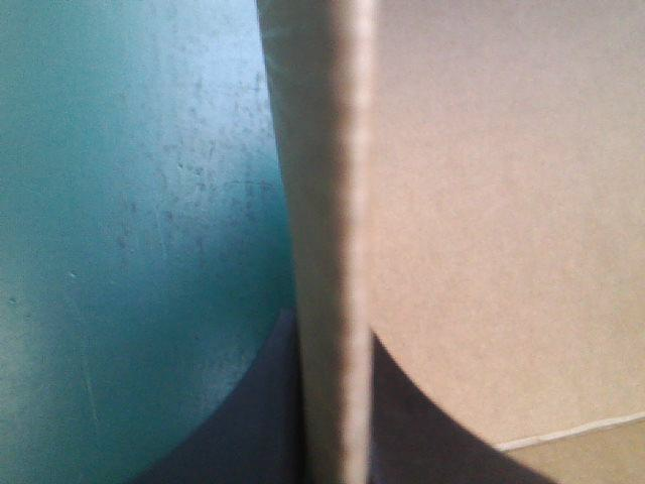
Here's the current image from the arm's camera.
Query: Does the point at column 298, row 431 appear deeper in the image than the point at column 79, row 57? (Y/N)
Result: N
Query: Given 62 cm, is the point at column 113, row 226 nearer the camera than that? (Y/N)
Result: Y
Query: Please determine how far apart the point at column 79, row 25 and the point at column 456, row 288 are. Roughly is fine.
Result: 23 cm
